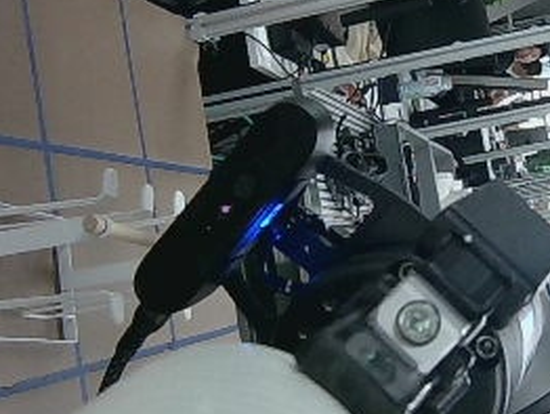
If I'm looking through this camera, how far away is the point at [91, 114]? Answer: 1.178 m
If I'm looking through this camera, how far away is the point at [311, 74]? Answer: 2.207 m
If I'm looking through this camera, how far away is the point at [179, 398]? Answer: 0.171 m
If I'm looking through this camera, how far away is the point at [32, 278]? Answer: 1.003 m
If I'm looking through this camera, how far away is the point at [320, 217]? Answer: 0.355 m
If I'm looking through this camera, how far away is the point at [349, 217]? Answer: 0.353 m
